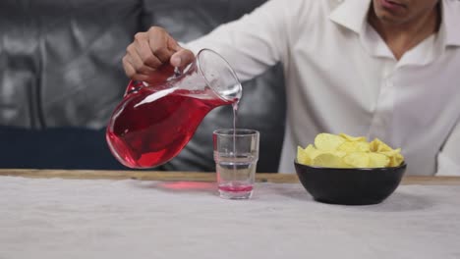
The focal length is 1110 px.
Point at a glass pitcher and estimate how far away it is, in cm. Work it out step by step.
Pixel: (169, 110)
Endpoints: (112, 153), (229, 65)
Size in pixels = √((229 − 112)² + (153 − 65)²) = 146 px
Actual size ≈ 21.3 cm
Depth = focal length × actual size / size in pixels = 1110 × 21.3 / 146 = 161.9 cm
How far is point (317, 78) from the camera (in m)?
2.30
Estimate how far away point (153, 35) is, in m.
1.78
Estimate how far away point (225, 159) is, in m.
1.61
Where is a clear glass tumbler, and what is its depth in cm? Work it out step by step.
Pixel: (236, 161)
Endpoints: (235, 198), (236, 129)
Size in pixels = √((236 − 235)² + (198 − 129)²) = 69 px
Actual size ≈ 10.2 cm
Depth = focal length × actual size / size in pixels = 1110 × 10.2 / 69 = 164.1 cm
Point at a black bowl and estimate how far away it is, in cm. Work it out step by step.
Pixel: (350, 183)
Endpoints: (300, 181), (398, 183)
Size in pixels = √((398 − 300)² + (183 − 181)²) = 98 px
Actual size ≈ 13.8 cm
Depth = focal length × actual size / size in pixels = 1110 × 13.8 / 98 = 156.3 cm
